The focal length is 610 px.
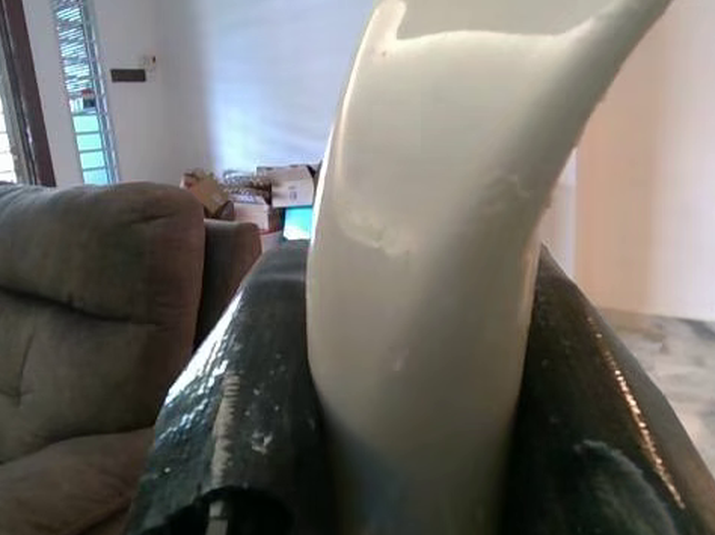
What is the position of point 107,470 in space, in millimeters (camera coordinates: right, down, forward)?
(-370, 302, 888)

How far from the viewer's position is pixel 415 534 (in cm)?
6.3

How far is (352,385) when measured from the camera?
5.7 cm

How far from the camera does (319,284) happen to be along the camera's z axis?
59mm

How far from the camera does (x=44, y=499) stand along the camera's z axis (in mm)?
827

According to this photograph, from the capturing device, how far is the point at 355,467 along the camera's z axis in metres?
0.060

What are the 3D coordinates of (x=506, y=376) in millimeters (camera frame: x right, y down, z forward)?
(13, 10, 57)

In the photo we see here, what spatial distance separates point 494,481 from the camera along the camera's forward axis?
0.202ft

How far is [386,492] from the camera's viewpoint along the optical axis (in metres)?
0.060

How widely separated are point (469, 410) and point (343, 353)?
13 mm

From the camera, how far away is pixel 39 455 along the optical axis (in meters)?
0.915

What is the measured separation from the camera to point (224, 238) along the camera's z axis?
1.063 m

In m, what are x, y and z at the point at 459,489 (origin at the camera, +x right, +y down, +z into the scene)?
(0.010, 0.022, 0.060)
